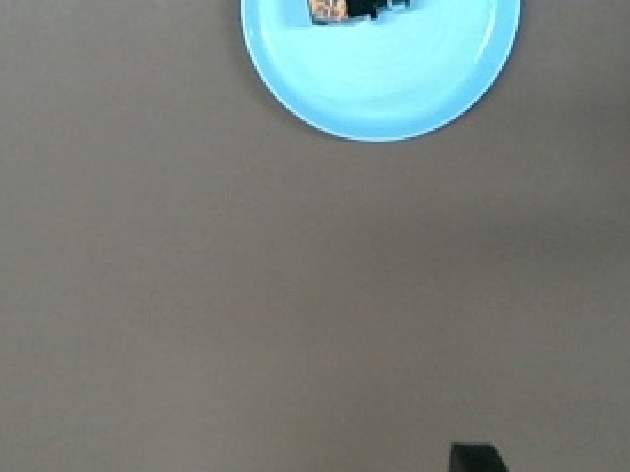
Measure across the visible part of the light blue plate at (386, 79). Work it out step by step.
Physical size ≈ 18.6 cm
Edge pixels: (241, 2), (518, 2)
Size in the image = 518 − 241 = 277 px
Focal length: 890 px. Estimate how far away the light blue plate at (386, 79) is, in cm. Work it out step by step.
Depth = focal length × physical size / size in the image = 890 × 18.6 / 277 = 59.8 cm
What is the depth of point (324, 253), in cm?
64.8
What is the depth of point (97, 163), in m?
0.646
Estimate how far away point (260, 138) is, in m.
0.635
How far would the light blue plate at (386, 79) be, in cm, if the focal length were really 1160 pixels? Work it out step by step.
Depth = focal length × physical size / size in the image = 1160 × 18.6 / 277 = 77.9 cm
